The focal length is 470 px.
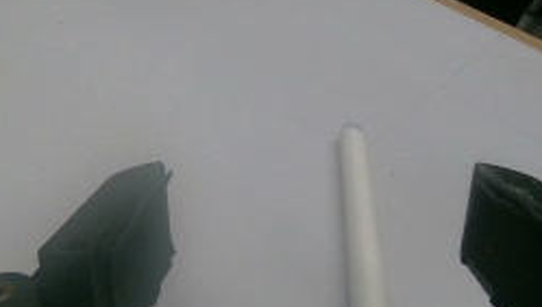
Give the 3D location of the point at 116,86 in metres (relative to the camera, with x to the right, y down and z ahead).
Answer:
(-0.074, -0.032, 0.231)

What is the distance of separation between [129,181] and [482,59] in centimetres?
33.0

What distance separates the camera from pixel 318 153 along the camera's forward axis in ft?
0.733

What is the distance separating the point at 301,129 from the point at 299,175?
35 mm

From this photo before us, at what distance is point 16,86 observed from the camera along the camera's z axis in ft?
0.705

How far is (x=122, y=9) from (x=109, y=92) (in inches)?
3.50

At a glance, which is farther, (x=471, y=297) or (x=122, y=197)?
(x=471, y=297)

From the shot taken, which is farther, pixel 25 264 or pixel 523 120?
pixel 523 120

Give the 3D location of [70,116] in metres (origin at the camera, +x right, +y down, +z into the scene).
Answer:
(-0.086, -0.016, 0.206)

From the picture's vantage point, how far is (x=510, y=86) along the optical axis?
330mm

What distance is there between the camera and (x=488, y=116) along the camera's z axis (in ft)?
0.945

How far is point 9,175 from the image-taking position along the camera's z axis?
17.5 centimetres

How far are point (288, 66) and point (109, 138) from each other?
12.1 centimetres

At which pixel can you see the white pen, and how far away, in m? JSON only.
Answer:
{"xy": [368, 301], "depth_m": 0.151}

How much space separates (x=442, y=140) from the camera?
256mm

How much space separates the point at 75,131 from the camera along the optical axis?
199 millimetres

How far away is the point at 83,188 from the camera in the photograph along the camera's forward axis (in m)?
0.177

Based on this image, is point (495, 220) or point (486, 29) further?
point (486, 29)
